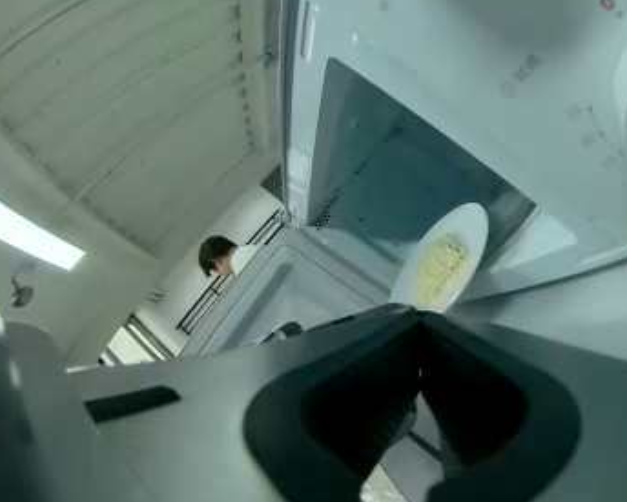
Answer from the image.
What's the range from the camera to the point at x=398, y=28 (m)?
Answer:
0.057 metres
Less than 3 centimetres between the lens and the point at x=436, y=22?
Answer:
No
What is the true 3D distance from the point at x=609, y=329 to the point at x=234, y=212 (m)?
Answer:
4.911 metres
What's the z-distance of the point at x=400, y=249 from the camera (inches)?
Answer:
15.8 inches
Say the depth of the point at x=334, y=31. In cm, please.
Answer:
10.6 centimetres
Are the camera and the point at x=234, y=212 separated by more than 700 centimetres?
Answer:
No
